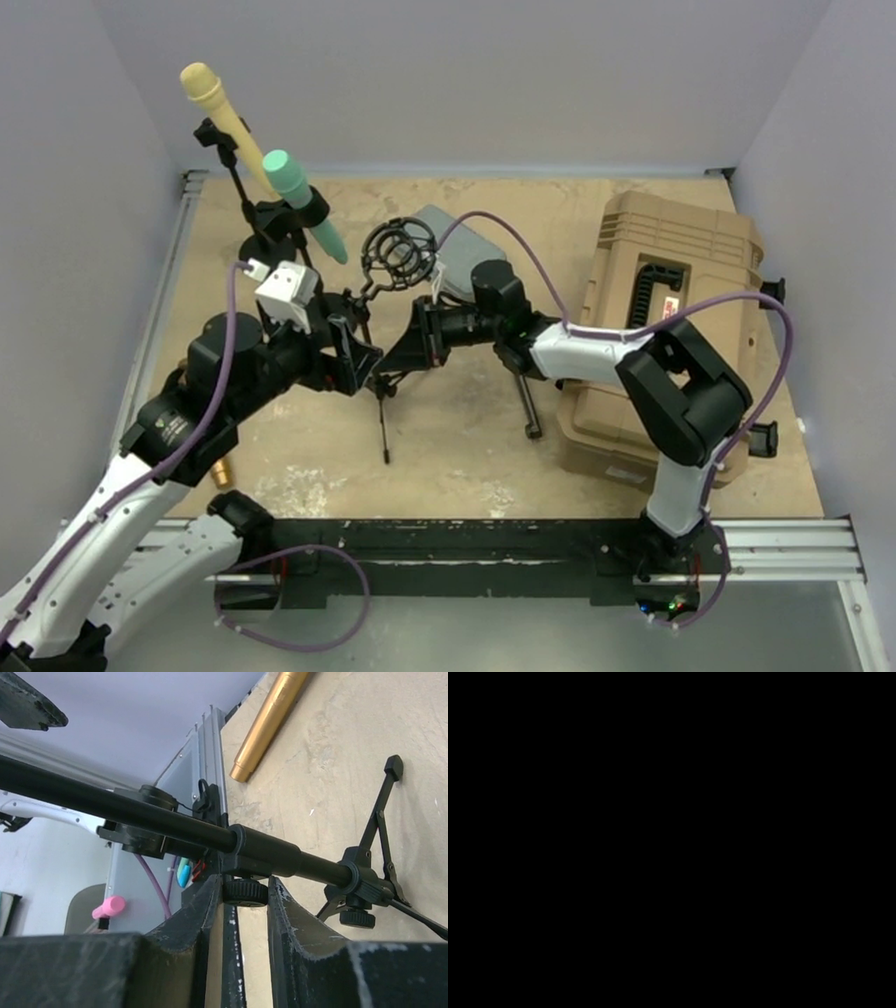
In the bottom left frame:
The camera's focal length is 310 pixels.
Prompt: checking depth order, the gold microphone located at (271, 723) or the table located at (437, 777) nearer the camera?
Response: table

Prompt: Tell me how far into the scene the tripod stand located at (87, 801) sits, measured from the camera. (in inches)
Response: 4.3

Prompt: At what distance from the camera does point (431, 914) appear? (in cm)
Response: 19.8

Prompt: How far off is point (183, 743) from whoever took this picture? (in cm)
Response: 68.6

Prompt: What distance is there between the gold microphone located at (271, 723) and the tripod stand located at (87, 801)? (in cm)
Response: 33.5

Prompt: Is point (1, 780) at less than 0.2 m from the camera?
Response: yes

